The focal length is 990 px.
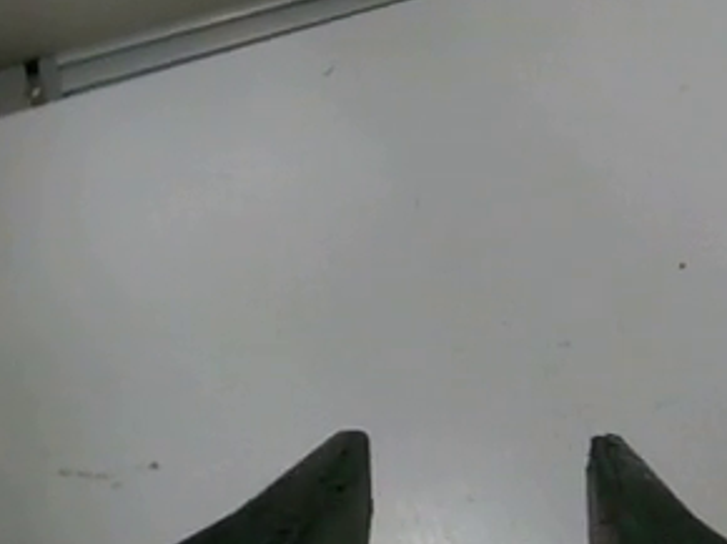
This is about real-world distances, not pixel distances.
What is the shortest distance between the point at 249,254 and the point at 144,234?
0.192 ft

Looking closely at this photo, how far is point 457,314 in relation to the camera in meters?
0.450

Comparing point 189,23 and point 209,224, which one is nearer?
point 209,224

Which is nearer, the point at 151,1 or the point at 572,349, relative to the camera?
the point at 572,349

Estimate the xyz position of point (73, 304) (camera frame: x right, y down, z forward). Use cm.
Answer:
(-13.4, 1.6, 48.9)

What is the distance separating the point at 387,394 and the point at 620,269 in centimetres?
12.6

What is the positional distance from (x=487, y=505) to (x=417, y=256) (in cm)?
14.0

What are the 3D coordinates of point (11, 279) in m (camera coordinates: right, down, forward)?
(-0.168, 0.005, 0.507)

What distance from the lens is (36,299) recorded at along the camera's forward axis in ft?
1.625

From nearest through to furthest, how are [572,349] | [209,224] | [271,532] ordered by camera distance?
1. [271,532]
2. [572,349]
3. [209,224]

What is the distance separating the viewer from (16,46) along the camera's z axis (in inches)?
26.44

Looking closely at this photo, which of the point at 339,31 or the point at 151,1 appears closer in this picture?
the point at 339,31

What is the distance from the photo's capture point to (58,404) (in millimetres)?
449

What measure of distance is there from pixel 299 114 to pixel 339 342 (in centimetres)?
16.8

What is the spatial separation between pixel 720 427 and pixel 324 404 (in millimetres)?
167

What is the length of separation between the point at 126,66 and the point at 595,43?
0.288 metres

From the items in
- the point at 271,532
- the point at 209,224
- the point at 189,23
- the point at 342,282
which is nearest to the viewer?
the point at 271,532

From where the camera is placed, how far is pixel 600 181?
496 millimetres

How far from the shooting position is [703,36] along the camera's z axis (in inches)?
22.36

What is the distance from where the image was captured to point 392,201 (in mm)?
507

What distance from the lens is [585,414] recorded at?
401 millimetres

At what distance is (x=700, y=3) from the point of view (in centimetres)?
59.1

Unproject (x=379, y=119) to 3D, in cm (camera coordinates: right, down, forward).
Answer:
(1.1, -8.4, 55.4)
